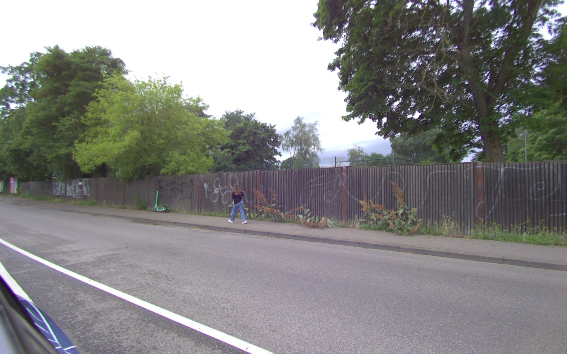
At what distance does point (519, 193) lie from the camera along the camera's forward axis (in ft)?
25.2

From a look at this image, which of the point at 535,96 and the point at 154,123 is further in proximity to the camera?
the point at 154,123

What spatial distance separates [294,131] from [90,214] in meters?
66.3

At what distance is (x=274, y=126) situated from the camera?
69045mm

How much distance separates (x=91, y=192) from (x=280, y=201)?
59.1 ft

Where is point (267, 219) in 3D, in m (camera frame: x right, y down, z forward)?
(-0.46, 1.74, 11.97)

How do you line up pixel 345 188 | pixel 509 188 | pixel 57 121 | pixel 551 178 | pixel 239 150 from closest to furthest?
pixel 551 178 < pixel 509 188 < pixel 345 188 < pixel 57 121 < pixel 239 150

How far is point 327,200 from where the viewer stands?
10878 mm

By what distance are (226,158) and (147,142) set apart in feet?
132

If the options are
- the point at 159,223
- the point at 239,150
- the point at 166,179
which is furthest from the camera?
the point at 239,150

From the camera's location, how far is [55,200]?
26.3 m

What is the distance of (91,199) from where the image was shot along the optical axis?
22599mm

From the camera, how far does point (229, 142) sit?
21.6 m

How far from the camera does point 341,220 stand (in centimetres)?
1051

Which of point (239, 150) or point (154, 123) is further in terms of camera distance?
point (239, 150)

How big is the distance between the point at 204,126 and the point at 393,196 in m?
11.7

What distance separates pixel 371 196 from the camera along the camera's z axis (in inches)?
390

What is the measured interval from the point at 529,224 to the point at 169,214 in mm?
14538

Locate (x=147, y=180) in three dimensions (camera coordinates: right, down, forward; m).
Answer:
(-8.18, 0.31, 18.25)

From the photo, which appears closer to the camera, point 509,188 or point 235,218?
point 509,188

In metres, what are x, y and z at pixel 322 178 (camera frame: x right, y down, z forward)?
(1.64, 0.10, 11.05)

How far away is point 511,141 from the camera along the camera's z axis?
18.2 metres

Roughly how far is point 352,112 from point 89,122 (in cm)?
1983
